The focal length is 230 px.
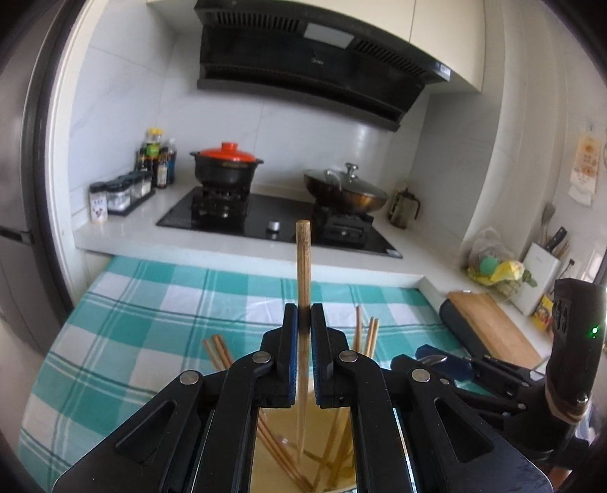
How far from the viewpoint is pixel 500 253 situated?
62.2 cm

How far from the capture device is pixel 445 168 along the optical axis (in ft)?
2.745

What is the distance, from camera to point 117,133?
20.55 inches

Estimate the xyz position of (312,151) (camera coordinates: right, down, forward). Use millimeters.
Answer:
(47, -446, 989)

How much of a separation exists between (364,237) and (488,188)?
53.2 centimetres

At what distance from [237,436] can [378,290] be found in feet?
2.012

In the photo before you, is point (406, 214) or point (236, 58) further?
point (406, 214)

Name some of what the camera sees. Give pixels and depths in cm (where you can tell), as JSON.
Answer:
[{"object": "single wooden chopstick", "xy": [304, 273]}, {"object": "red lid", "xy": [228, 153], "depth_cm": 65.6}]

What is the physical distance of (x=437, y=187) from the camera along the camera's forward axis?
0.882 m

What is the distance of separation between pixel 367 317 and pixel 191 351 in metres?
0.381

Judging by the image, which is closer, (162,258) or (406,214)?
(162,258)

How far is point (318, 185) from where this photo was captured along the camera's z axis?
2.369 ft

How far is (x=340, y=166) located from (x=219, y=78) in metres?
0.672

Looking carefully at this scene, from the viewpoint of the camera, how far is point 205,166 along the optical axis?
64.7cm

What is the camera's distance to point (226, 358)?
0.609ft

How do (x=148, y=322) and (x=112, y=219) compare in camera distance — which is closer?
(x=148, y=322)

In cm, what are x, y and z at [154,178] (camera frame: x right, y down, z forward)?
(-60.4, -29.9, 79.3)

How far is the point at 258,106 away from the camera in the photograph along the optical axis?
857 millimetres
